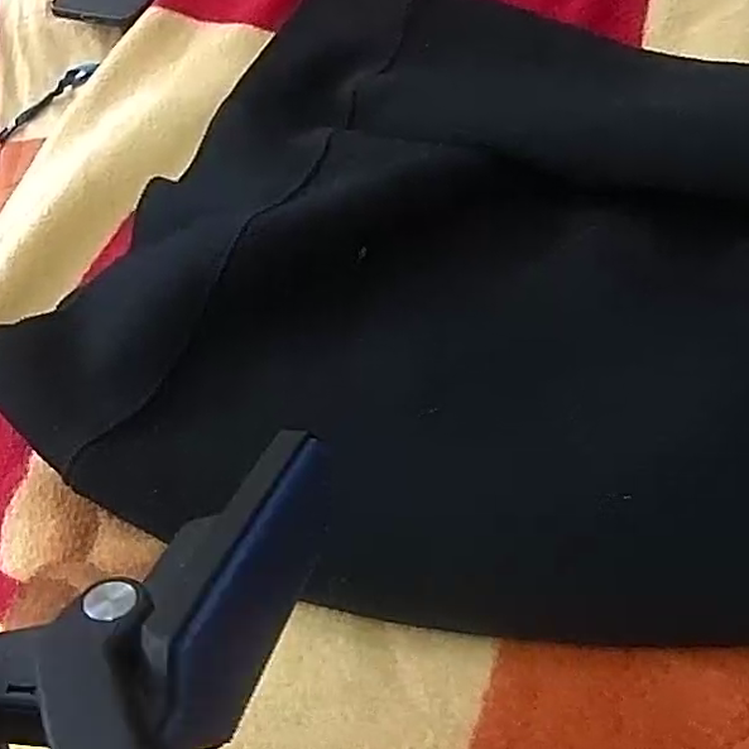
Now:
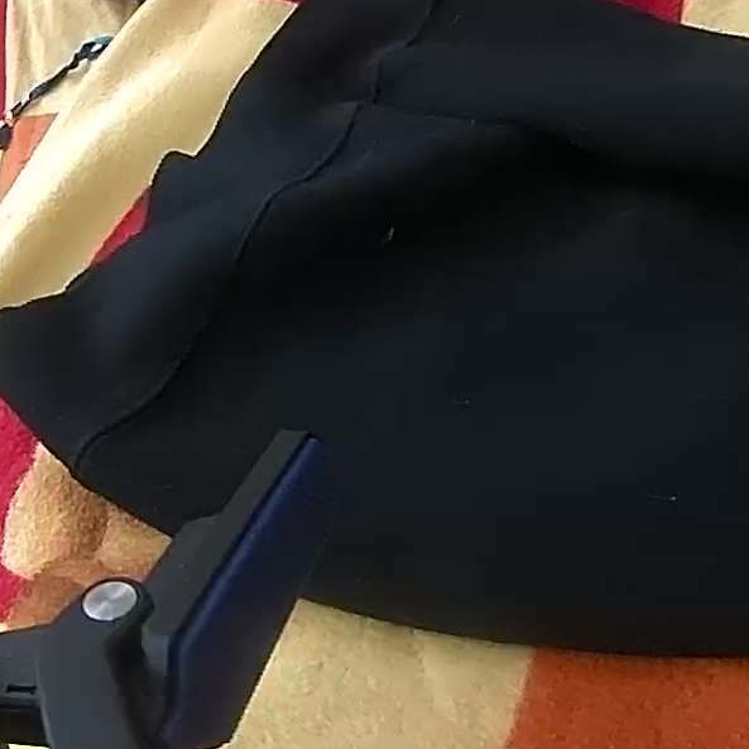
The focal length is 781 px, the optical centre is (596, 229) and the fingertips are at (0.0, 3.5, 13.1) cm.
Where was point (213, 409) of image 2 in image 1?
[197, 420]
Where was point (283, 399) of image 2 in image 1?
[267, 410]
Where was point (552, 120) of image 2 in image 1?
[517, 143]
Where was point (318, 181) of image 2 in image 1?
[294, 204]
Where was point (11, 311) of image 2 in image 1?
[5, 328]
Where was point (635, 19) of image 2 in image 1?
[598, 44]
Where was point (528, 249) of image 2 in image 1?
[495, 266]
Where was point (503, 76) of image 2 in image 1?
[469, 102]
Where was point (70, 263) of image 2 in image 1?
[59, 283]
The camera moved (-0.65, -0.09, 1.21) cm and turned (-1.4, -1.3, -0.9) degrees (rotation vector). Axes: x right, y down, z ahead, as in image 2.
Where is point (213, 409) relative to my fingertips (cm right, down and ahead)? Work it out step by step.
In image 1: (197, 420)
Lens distortion: too large to triangulate
Depth ≈ 17.1 cm
Right of the camera ≈ -9.4 cm
Down from the camera ≈ 4.4 cm
Offset = (right, down, depth) − fingertips = (-9.4, 4.4, 17.1) − (0.0, 3.5, 13.1) = (-9.4, 0.9, 4.0) cm
Would closing now pinch that exact spot? no
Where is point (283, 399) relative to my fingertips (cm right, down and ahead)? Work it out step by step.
In image 1: (267, 410)
Lens distortion: too large to triangulate
Depth ≈ 17.6 cm
Right of the camera ≈ -7.6 cm
Down from the camera ≈ 4.1 cm
Offset = (right, down, depth) − fingertips = (-7.6, 4.1, 17.6) − (0.0, 3.5, 13.1) = (-7.6, 0.6, 4.5) cm
Would closing now pinch that exact spot? no
